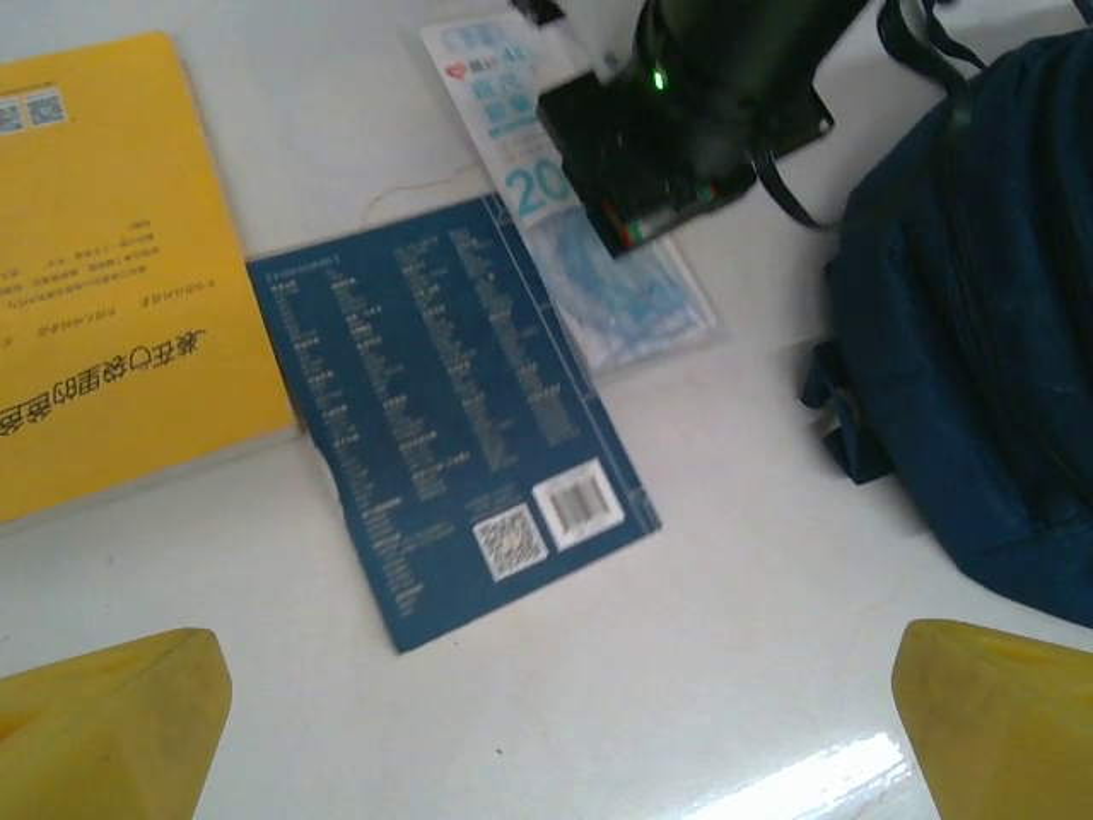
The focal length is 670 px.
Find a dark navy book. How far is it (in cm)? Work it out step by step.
Location: (448, 410)
Edges: (381, 226), (530, 592)
Apparent span = √((530 - 381)² + (592 - 226)²) = 395 px
Physical span ≈ 18.6 cm
Depth = focal length · physical span / apparent span = 670 · 18.6 / 395 = 31.5 cm
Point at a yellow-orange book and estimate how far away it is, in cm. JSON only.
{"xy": [111, 274], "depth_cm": 29.3}
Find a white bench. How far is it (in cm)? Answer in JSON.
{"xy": [752, 598], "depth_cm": 30.8}
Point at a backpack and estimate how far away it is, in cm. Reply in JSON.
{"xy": [991, 291], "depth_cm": 28.3}
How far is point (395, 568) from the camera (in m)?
0.281
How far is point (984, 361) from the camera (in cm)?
28.8
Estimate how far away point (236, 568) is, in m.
0.277
